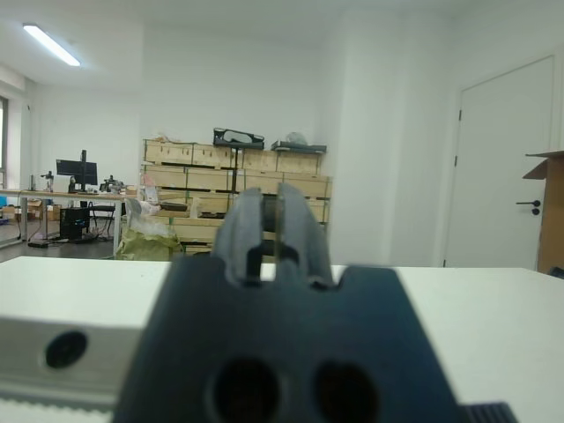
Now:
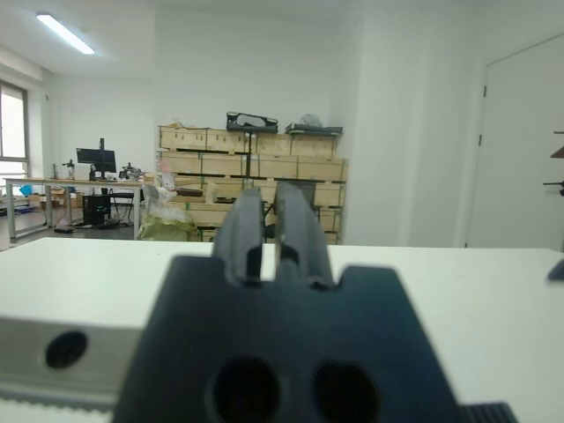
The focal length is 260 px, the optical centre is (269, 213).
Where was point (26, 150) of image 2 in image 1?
[4, 160]
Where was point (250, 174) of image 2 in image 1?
[236, 189]
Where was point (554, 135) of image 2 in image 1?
[525, 157]
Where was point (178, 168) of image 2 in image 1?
[162, 182]
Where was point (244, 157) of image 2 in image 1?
[230, 172]
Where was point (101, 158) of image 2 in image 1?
[82, 170]
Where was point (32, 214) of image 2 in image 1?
[5, 227]
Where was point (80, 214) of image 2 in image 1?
[56, 228]
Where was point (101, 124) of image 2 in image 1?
[83, 135]
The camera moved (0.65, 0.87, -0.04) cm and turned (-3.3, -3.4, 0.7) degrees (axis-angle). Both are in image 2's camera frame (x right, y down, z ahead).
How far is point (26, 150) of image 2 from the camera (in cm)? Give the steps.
Same point in image 1: (4, 160)
Lens distortion: too large to triangulate
Estimated depth ≈ 452.5 cm
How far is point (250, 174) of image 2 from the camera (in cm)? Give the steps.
Same point in image 1: (236, 189)
Lens distortion: small
With the camera's turn undone = (236, 189) rotated by (3.3, 3.4, -0.7) degrees = (251, 174)
Parallax in x = 251 - 250 = 1 px, too small to triangulate
Estimated depth ≈ 264.3 cm
